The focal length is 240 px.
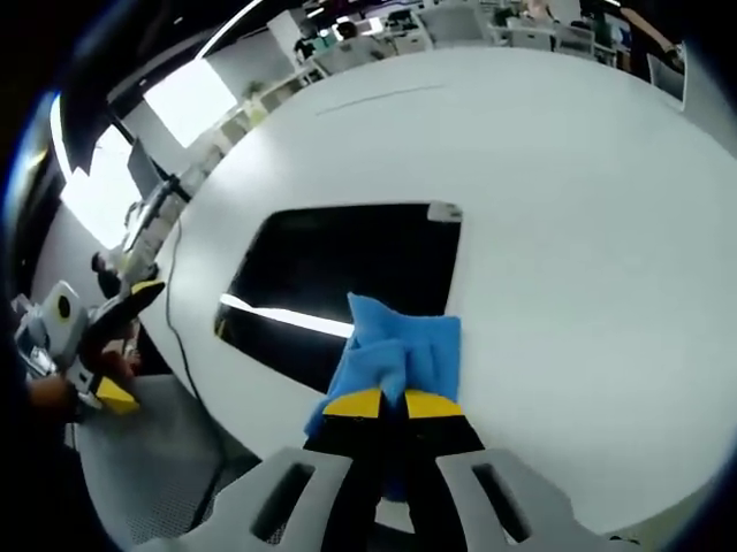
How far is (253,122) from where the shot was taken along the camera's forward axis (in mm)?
2772

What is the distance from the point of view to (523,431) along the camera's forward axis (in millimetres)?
97

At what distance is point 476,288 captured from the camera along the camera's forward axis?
5.77 inches

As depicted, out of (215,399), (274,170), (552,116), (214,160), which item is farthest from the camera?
(214,160)

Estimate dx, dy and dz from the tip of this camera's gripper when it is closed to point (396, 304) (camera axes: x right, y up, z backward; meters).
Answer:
(-0.002, 0.041, -0.026)

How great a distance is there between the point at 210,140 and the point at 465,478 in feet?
17.028

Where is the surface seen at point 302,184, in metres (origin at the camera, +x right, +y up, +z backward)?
(-0.103, 0.127, -0.286)

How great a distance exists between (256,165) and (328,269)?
1.304 feet

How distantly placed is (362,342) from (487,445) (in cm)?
9.2

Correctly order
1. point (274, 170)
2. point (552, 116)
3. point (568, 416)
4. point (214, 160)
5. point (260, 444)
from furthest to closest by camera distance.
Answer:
point (214, 160), point (274, 170), point (552, 116), point (260, 444), point (568, 416)

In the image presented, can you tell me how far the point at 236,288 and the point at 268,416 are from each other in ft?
0.461

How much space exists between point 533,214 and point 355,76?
2.746 feet

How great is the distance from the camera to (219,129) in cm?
287.9

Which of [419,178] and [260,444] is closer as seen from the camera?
[260,444]

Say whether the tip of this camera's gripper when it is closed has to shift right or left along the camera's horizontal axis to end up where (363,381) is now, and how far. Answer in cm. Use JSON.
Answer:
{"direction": "left", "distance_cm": 2.0}

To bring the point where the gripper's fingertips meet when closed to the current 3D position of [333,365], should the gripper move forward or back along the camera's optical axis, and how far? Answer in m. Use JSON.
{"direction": "forward", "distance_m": 0.021}

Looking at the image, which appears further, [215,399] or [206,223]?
[206,223]

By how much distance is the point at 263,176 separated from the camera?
0.361m

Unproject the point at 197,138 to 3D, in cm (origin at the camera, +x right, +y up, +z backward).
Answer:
(-337.4, 262.9, -288.5)

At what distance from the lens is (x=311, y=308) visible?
0.177 m

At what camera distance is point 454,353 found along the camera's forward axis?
0.393 ft

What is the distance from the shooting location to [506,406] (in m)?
0.108

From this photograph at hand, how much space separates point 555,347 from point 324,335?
149mm

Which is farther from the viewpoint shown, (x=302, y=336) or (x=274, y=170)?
(x=274, y=170)

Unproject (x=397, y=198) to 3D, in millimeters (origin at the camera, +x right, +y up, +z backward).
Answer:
(14, 75, -209)

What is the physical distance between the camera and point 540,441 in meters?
0.090

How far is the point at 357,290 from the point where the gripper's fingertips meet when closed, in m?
0.071
